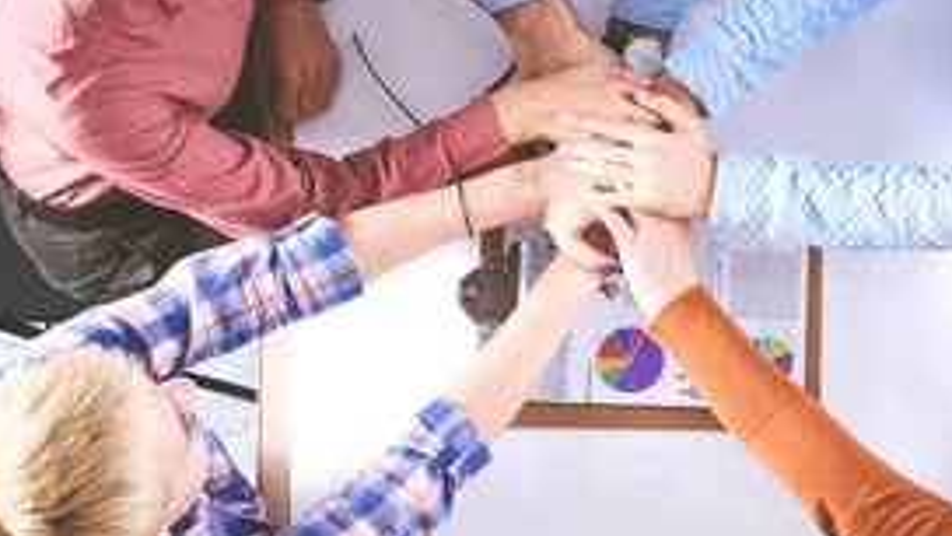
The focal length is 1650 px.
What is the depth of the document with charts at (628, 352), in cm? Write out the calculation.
Endpoints: (514, 295), (822, 301)
Real span ≈ 32.4 cm
Span in pixels = √((822 - 514)² + (301 - 295)²) = 308 px
Distance from the camera = focal length · real span / span in pixels = 1650 · 32.4 / 308 = 173.6 cm
